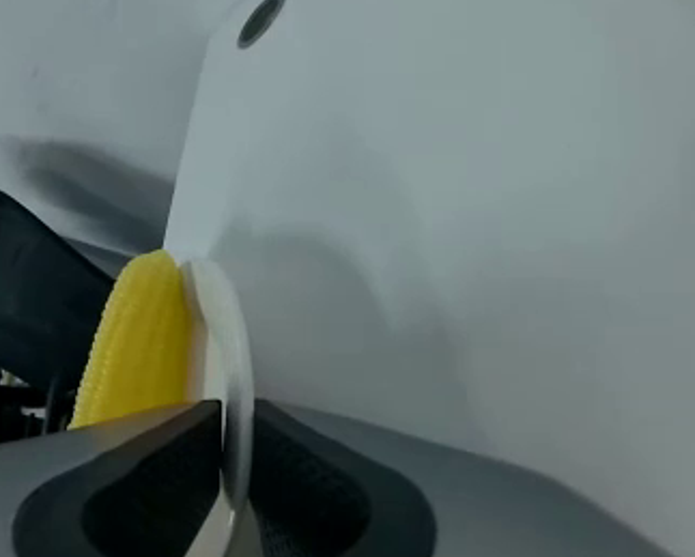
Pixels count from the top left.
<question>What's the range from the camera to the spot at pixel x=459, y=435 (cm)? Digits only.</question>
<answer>8.5</answer>
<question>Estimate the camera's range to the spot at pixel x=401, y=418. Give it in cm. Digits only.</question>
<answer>9.6</answer>
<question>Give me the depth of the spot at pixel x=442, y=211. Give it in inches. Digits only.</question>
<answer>4.2</answer>
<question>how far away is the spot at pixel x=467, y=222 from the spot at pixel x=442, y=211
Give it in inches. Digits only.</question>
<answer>0.4</answer>
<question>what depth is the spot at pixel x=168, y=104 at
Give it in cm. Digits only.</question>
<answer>43.9</answer>
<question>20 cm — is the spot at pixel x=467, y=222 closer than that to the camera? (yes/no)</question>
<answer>yes</answer>
